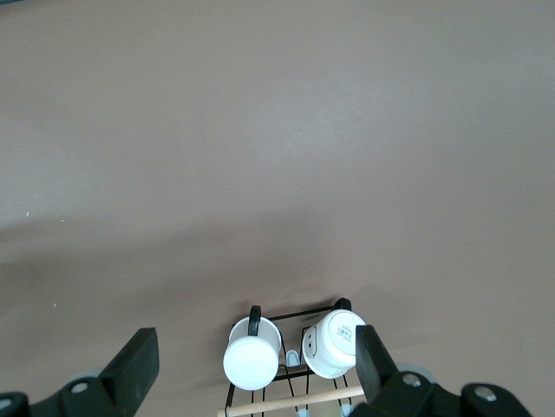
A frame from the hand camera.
In the left-right direction, the cup seen at (251, 358) is displaced from the claw by 1 inch to the left.
The fingertips would come level with the cup seen at (251, 358) after a forward move of 13 inches.
The end-effector-frame vertical offset from the gripper line to the cup seen at (251, 358) comes out to 8 inches down.
